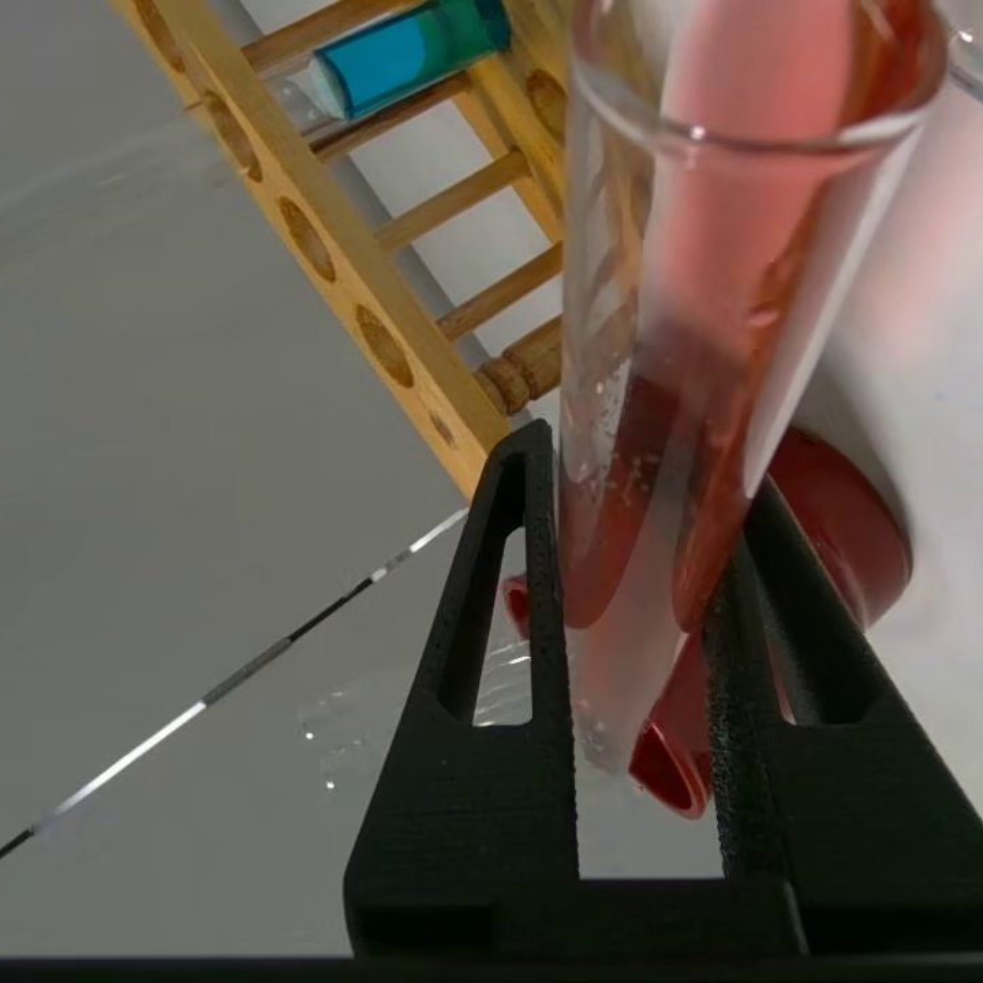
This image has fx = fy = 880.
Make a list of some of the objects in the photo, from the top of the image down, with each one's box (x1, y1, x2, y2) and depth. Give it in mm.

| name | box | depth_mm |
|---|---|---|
| vial with blue liquid | [265, 0, 509, 139] | 203 |
| red mug | [502, 429, 912, 819] | 231 |

